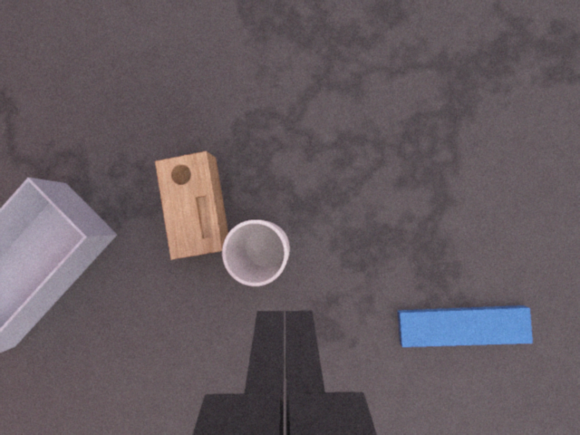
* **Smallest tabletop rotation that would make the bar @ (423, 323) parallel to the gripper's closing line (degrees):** 4
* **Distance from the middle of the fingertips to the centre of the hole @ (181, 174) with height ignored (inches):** 5
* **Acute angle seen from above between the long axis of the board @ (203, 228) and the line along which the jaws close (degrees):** 80
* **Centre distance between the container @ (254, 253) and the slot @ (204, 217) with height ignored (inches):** 2
